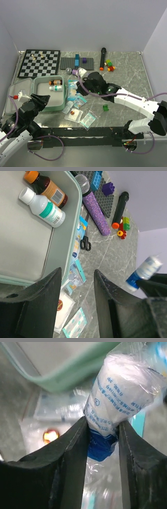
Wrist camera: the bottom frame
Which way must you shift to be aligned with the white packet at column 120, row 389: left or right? right
